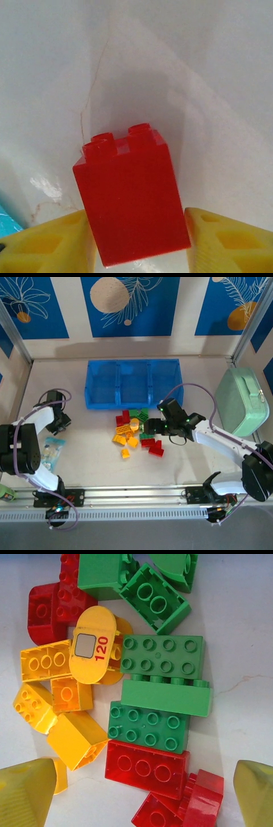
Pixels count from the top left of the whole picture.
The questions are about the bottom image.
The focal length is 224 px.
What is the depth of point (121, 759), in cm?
17.9
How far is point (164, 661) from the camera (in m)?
0.16
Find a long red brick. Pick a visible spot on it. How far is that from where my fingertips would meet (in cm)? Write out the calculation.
Where the fingertips would meet: at (145, 770), depth ≈ 9.4 cm
Long red brick: at (146, 767), depth ≈ 17.1 cm
Forward = object depth - fingertip depth = 17.1 - 9.4 = 7.7 cm
Right of the fingertips ≈ 0.2 cm
Down from the fingertips ≈ 2.6 cm
Total distance = √(forward² + right² + down²) = √(7.7² + 0.2² + 2.6²) = 8.1 cm
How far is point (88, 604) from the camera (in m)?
0.20
